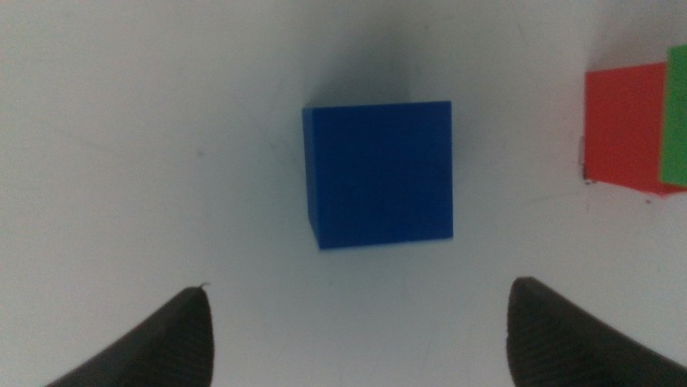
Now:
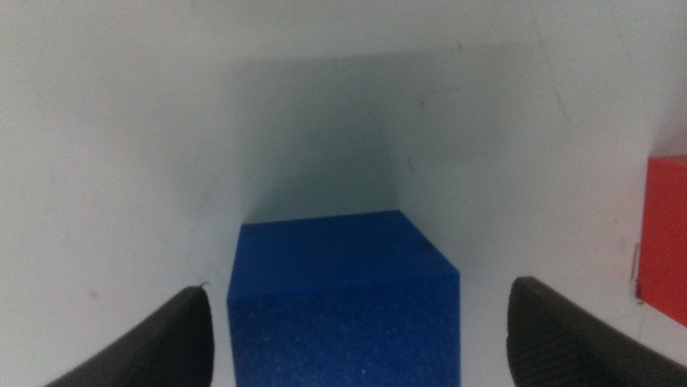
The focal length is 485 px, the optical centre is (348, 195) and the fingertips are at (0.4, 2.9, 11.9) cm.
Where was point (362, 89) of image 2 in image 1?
[386, 15]
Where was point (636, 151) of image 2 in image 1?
[575, 67]
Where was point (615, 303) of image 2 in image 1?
[569, 183]
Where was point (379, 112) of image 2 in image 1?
[397, 32]
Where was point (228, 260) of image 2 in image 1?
[291, 134]
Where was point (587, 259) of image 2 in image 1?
[546, 147]
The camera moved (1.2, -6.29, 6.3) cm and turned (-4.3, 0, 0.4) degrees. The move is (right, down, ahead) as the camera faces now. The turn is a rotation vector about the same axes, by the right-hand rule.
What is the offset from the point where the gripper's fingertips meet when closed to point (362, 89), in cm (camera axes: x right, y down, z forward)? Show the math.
Match in image 1: (386, 15)
Lens distortion: small
With the camera's turn undone = (386, 15) rotated by (4.3, 0, -0.4) degrees = (386, -28)
Shift in y = -28 − 89 = -117 px
Pixels from centre = -28 − 195 = -223 px
Depth = (focal length × move down − pixels from centre × move ahead) / shift = (485 × (-6.29) − (-223) × 6.3) / (-117) = (-3050.65 − (-1404.9)) / (-117) = -1645.75 / (-117) = 14.1 cm
Right of the camera = (x − centre x) × depth / focal length = (362 − 348) × 14.1 / 485 = 0.4 cm
Down from the camera = (y − centre y) × depth / focal length = (89 − 195) × 14.1 / 485 = -3.1 cm
Offset = (right, down, depth) − fingertips = (0.4, -3.1, 14.1) − (0.4, 2.9, 11.9) = (0.0, -6.0, 2.2) cm
If I closed now, would that point be between the fingertips? no
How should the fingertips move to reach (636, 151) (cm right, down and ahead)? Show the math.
Match in image 1: (575, 67)
Lens distortion: small
With the camera's turn undone = (575, 67) rotated by (4.3, 0, -0.4) degrees = (579, 26)
Shift in y = 26 − 151 = -125 px
Pixels from centre = 26 − 195 = -169 px
Depth = (focal length × move down − pixels from centre × move ahead) / shift = (485 × (-6.29) − (-169) × 6.3) / (-125) = (-3050.65 − (-1064.7)) / (-125) = -1985.95 / (-125) = 15.9 cm
Right of the camera = (x − centre x) × depth / focal length = (636 − 348) × 15.9 / 485 = 9.4 cm
Down from the camera = (y − centre y) × depth / focal length = (151 − 195) × 15.9 / 485 = -1.4 cm
Offset = (right, down, depth) − fingertips = (9.4, -1.4, 15.9) − (0.4, 2.9, 11.9) = (9.0, -4.3, 4.0) cm
If I closed now, would that point be between the fingertips? no
